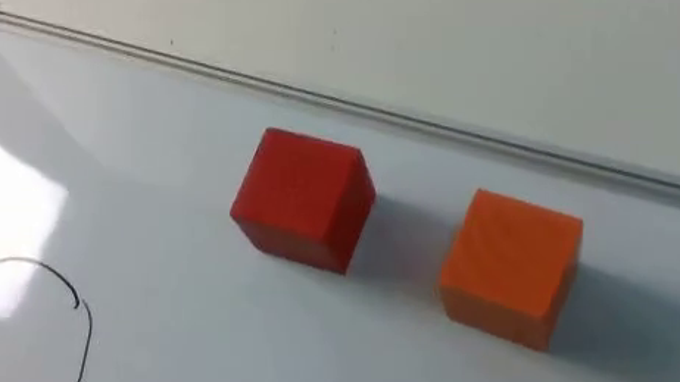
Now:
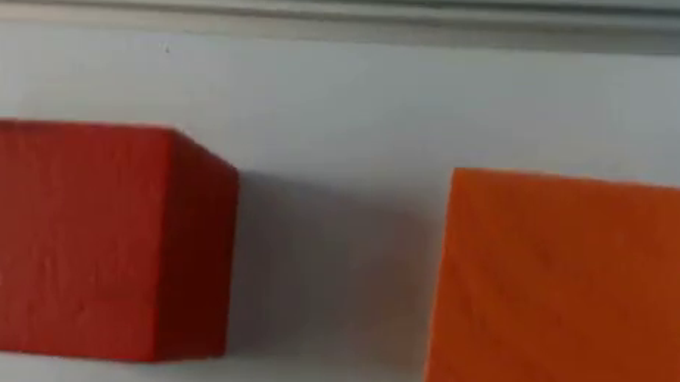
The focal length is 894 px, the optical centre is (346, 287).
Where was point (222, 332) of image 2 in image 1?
[346, 264]
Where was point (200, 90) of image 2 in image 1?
[368, 153]
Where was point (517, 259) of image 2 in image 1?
[495, 229]
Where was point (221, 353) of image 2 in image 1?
[342, 275]
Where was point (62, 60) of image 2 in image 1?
[304, 126]
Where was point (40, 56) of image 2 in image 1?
[294, 121]
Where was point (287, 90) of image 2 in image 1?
[411, 163]
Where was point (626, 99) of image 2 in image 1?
[573, 203]
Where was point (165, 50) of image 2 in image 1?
[356, 132]
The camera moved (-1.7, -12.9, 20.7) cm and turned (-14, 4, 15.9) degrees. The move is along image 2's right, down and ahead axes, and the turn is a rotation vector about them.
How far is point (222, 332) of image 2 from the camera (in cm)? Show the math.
Same point in image 1: (346, 264)
Lens distortion: small
Without the rotation = (346, 264) rotated by (14, -4, -15.9) degrees = (245, 52)
Shift in y = 52 - 332 = -280 px
Pixels from centre = 52 - 287 = -235 px
Depth = (focal length * move down - pixels from centre * move ahead) / shift = (894 * (-12.9) - (-235) * 20.7) / (-280) = (-11532.6 - (-4864.5)) / (-280) = -6668.1 / (-280) = 23.8 cm
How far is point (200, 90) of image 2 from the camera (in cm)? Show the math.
Same point in image 1: (368, 153)
Lens distortion: small
Without the rotation = (368, 153) rotated by (14, -4, -15.9) degrees = (233, -73)
Shift in y = -73 - 90 = -163 px
Pixels from centre = -73 - 287 = -360 px
Depth = (focal length * move down - pixels from centre * move ahead) / shift = (894 * (-12.9) - (-360) * 20.7) / (-163) = (-11532.6 - (-7452)) / (-163) = -4080.6 / (-163) = 25.0 cm
